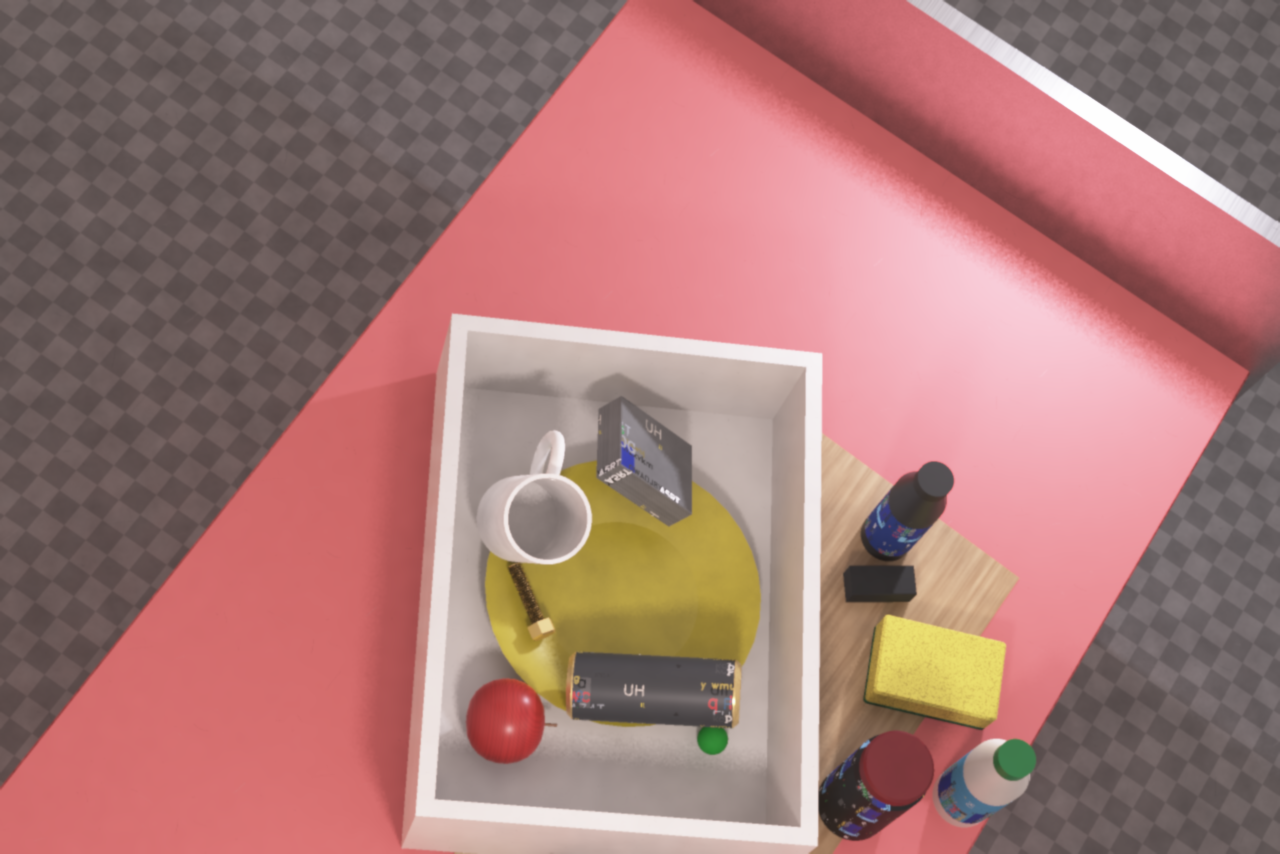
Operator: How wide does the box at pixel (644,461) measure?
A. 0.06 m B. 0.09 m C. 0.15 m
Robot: B
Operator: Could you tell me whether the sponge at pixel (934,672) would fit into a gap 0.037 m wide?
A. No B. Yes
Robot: A
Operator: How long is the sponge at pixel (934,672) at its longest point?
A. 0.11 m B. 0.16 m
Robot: A
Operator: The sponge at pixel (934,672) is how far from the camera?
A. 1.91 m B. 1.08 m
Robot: A
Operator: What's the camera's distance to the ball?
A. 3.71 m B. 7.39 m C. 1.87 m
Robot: C
